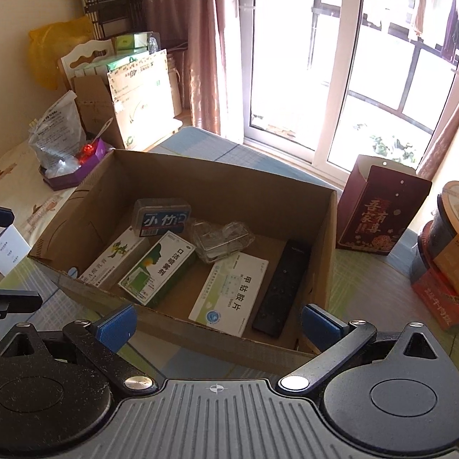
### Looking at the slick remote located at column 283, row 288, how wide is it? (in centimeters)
4.1 cm

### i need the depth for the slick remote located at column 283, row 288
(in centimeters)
35.9 cm

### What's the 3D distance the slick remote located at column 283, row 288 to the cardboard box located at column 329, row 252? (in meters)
0.115 m

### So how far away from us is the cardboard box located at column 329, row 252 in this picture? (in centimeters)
26.0 cm

